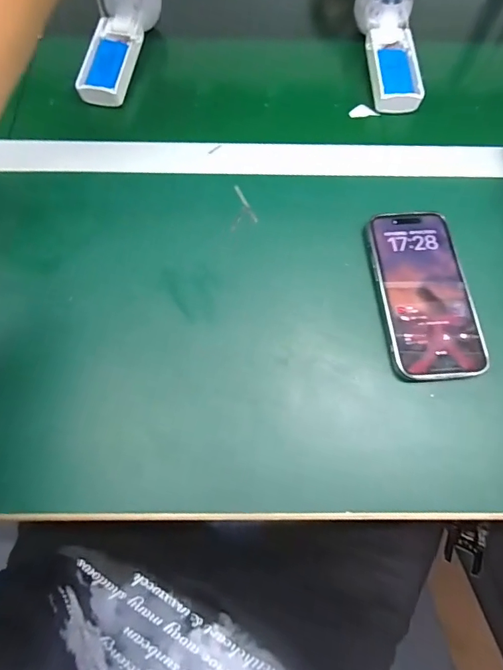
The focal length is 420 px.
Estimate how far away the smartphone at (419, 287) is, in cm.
36.0
